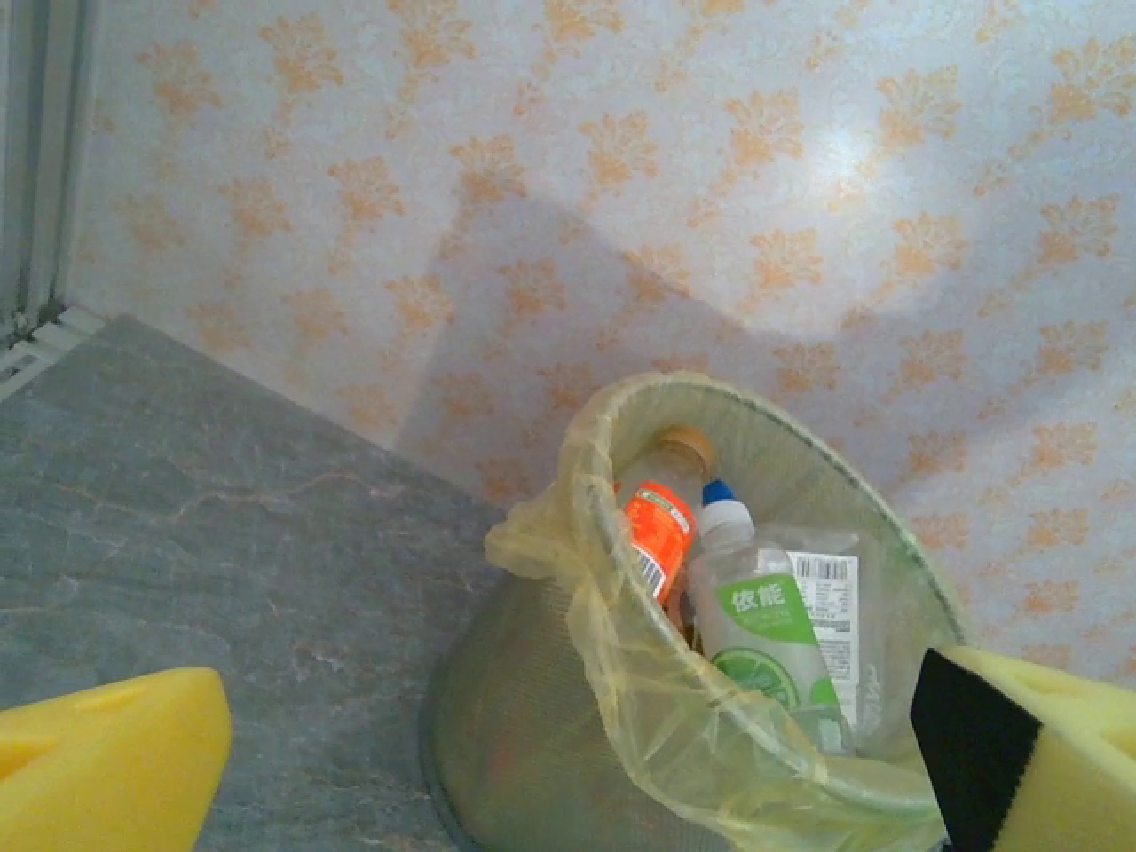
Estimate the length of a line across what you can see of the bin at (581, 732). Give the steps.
Real size ≈ 29.3 cm
Edges: (481, 612), (957, 612)
Size in pixels = 957 - 481 = 476 px
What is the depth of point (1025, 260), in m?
0.48
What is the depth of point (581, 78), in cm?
45.0
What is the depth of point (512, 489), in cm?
66.9
